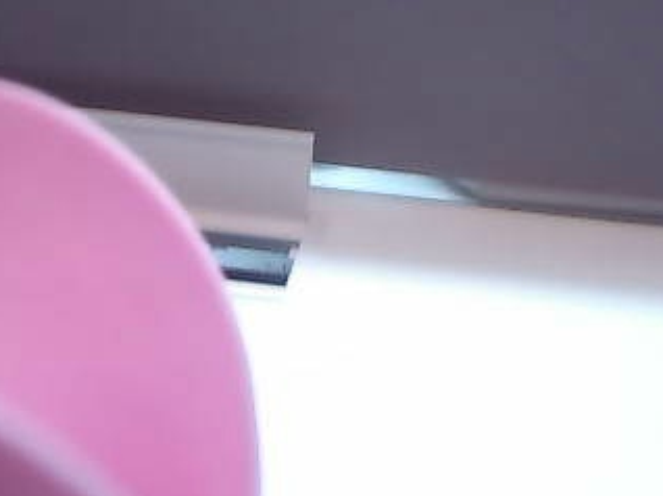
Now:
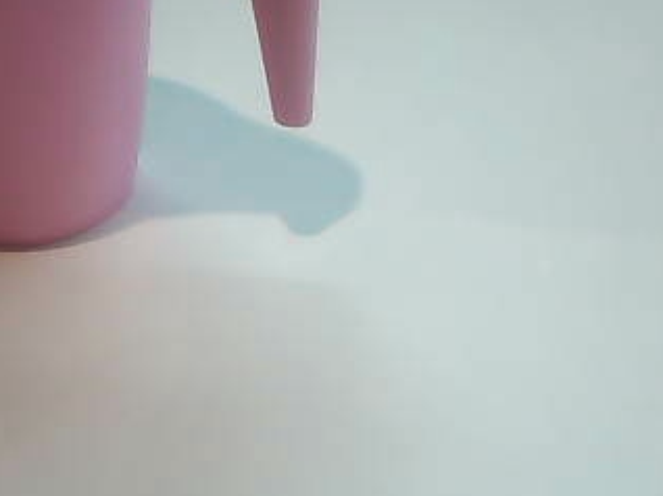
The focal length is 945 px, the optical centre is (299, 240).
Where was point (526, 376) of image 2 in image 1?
out of view
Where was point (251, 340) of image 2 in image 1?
out of view
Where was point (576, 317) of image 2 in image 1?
out of view
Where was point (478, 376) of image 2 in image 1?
out of view
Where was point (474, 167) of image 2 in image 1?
out of view
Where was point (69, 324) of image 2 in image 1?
out of view
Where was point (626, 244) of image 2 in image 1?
out of view
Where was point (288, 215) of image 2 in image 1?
out of view
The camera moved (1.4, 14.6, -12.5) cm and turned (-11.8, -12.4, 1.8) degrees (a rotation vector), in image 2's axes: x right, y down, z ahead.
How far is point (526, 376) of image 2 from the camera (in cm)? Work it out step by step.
Same point in image 1: out of view, so can't triangulate
Depth by eye ≈ 28.3 cm
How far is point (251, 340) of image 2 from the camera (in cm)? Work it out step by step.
Same point in image 1: out of view, so can't triangulate
Depth by eye ≈ 30.3 cm
